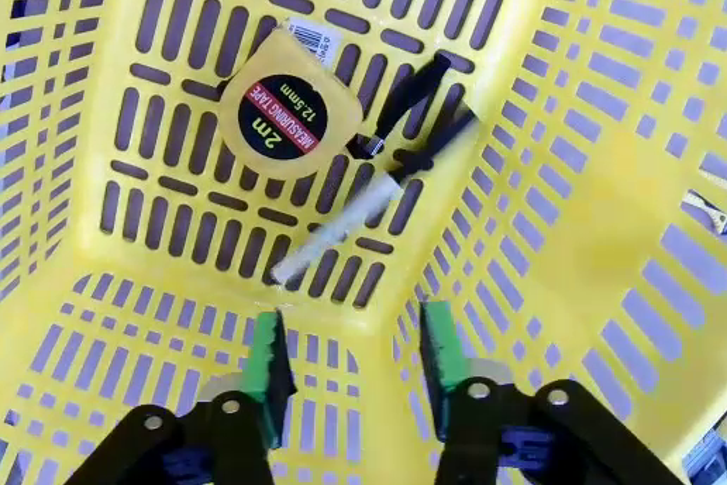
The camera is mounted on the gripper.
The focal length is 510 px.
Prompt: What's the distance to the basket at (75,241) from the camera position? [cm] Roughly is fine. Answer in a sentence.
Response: The basket at (75,241) has a depth from the camera of 26 cm.

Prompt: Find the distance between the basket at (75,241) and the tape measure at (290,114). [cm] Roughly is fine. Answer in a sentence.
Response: Measured point to point, the basket at (75,241) and the tape measure at (290,114) are 15 cm apart.

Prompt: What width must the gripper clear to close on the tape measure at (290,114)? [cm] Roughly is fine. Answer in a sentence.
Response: The physical width of the tape measure at (290,114) comes out to 6 cm.

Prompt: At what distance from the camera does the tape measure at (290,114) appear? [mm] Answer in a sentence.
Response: The z-distance from the camera to the tape measure at (290,114) is 223 mm.

